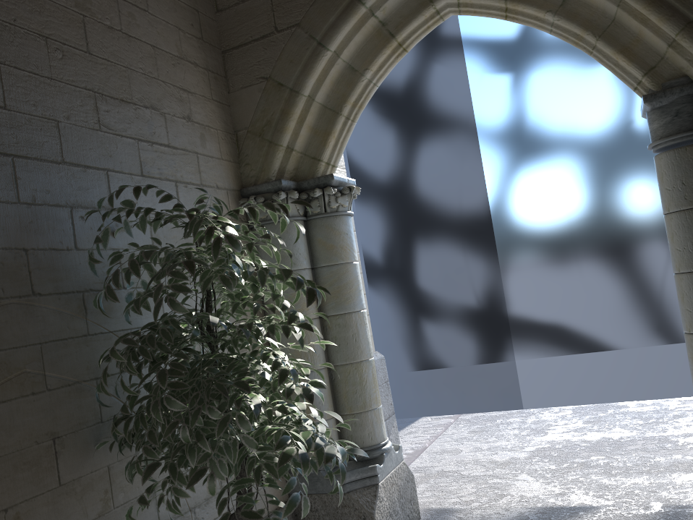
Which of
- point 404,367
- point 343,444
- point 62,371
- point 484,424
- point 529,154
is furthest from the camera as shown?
point 484,424

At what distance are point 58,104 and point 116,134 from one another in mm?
246

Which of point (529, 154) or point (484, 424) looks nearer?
point (529, 154)

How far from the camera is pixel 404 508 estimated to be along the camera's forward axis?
9.92 ft

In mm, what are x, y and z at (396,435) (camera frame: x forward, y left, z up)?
(4115, -326, -1135)

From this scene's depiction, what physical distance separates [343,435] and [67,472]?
139 cm

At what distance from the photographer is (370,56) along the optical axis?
2895 mm

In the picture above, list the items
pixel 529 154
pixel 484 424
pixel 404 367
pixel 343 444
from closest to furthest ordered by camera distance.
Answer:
1. pixel 343 444
2. pixel 529 154
3. pixel 404 367
4. pixel 484 424

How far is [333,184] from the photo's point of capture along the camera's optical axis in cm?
296

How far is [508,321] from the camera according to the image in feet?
14.2

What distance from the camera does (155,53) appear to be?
2545mm

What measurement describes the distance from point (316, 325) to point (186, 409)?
4.06 ft

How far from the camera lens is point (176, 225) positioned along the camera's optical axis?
84.0 inches

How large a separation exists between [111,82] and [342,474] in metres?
1.56

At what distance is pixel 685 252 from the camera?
241 centimetres

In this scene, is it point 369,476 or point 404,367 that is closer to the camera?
point 369,476

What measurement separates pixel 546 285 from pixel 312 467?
2.79 m

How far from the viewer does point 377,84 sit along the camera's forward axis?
296cm

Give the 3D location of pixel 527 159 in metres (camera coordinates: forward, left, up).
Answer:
(4.29, -1.20, 0.66)

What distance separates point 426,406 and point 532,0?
7.07m

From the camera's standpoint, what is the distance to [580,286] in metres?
4.16

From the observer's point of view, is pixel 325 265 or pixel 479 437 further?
pixel 479 437

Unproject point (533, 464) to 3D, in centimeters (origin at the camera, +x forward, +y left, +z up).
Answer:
(381, -112, -123)
